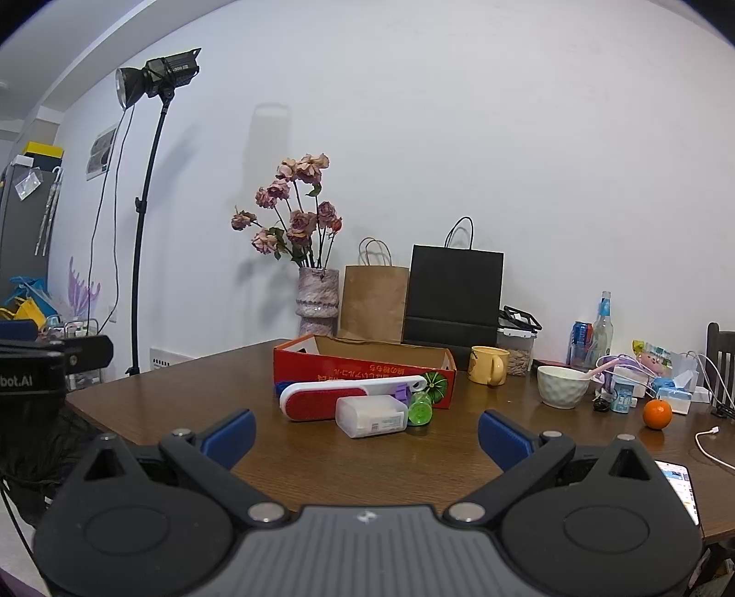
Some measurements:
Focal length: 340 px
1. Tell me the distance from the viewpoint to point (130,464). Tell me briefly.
About 6.0 centimeters from the camera.
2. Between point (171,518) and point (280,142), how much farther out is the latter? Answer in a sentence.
I'd say 106.8 centimeters.
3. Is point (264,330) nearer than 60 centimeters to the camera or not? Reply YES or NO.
NO
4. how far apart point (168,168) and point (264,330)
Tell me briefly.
Best guess: 96.8 centimeters.
